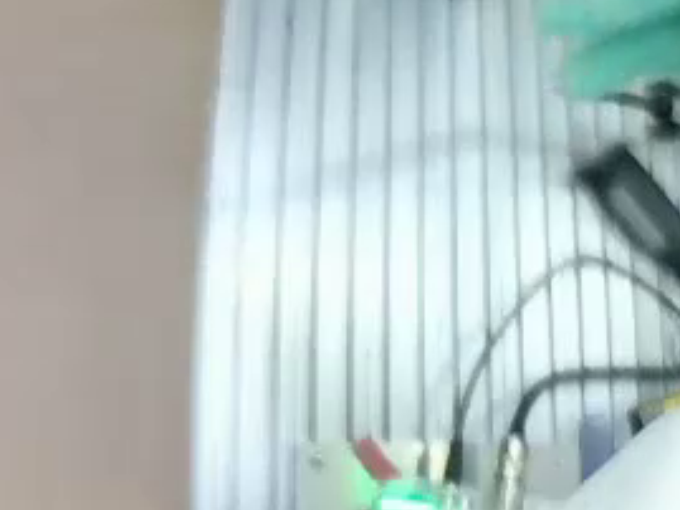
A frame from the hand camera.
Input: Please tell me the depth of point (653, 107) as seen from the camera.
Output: The z-distance from the camera to point (653, 107) is 90.7 cm.
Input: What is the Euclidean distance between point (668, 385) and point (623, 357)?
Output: Point (668, 385) and point (623, 357) are 5.5 cm apart.
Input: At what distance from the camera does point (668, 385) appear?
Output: The range from the camera to point (668, 385) is 76.7 cm.
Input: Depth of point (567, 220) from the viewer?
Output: Point (567, 220) sits 79.6 cm from the camera.
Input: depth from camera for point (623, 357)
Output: From the lens, point (623, 357) is about 75.7 cm away.
